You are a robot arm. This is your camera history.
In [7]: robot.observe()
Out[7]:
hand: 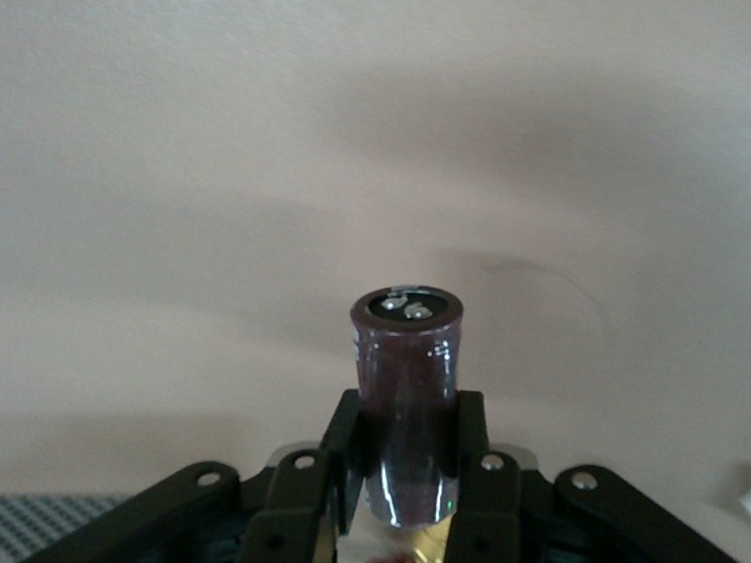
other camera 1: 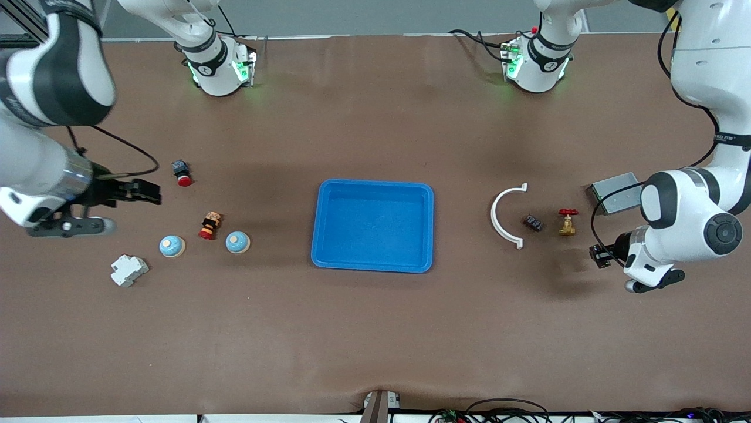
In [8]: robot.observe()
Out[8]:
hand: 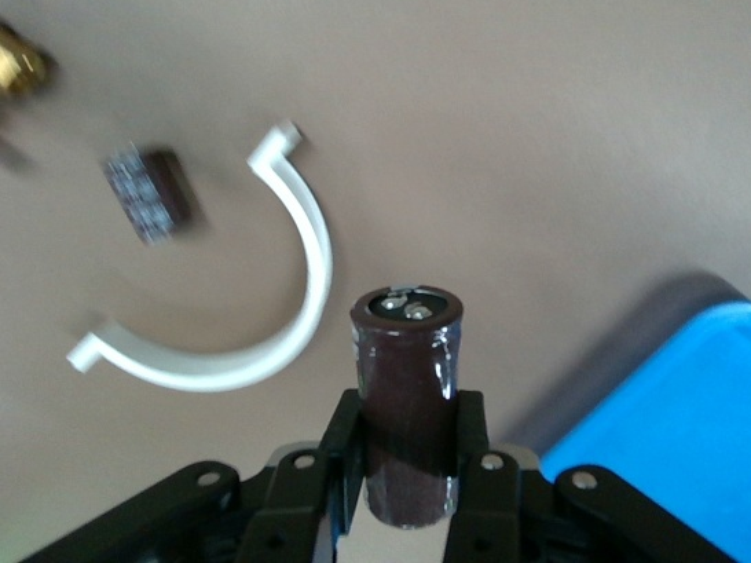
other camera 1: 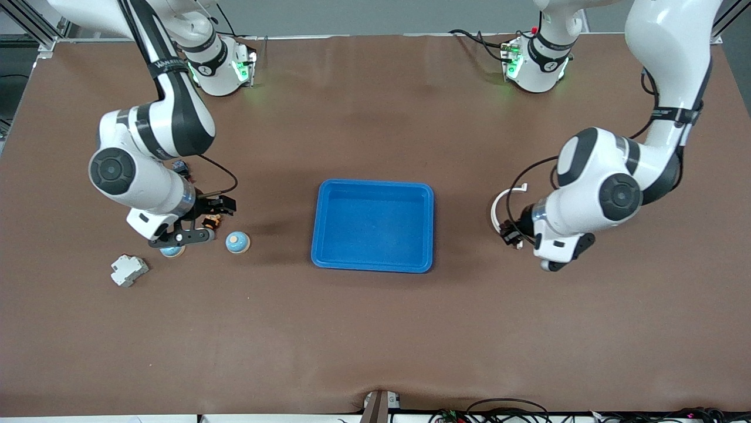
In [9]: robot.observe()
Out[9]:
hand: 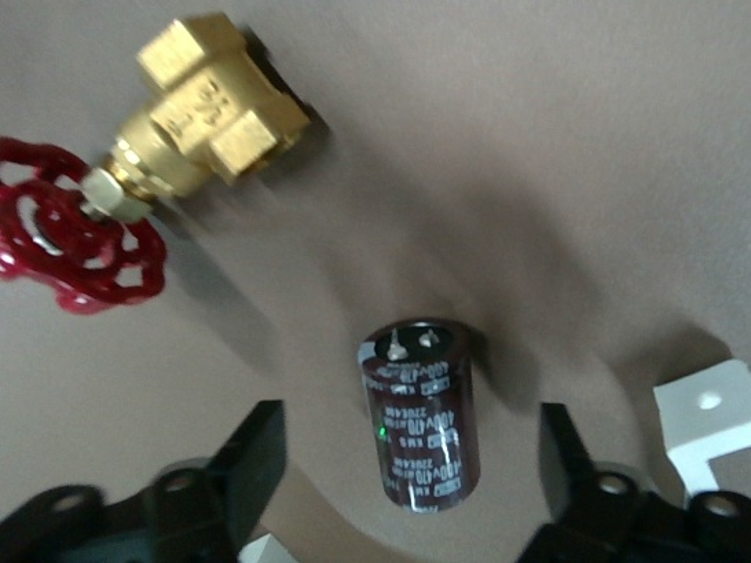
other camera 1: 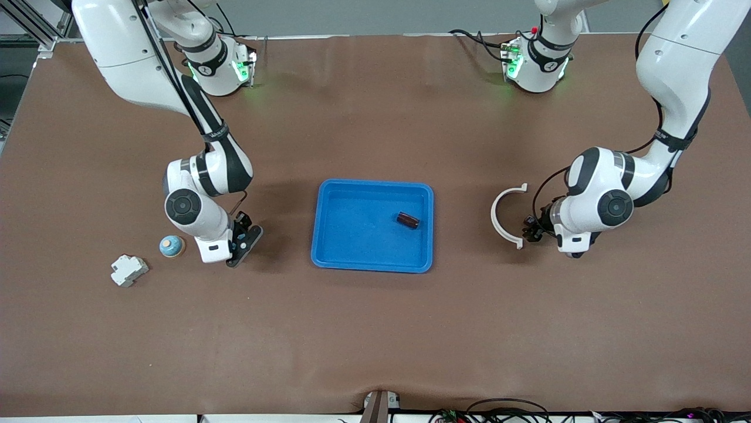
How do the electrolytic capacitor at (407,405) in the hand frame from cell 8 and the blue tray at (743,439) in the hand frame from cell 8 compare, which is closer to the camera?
The electrolytic capacitor.
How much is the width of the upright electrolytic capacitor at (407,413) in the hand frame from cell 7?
2.4 cm.
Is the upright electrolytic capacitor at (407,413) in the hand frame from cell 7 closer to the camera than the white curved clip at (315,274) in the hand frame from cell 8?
Yep.
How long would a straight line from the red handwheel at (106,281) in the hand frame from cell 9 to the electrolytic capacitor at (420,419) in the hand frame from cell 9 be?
8.5 cm.
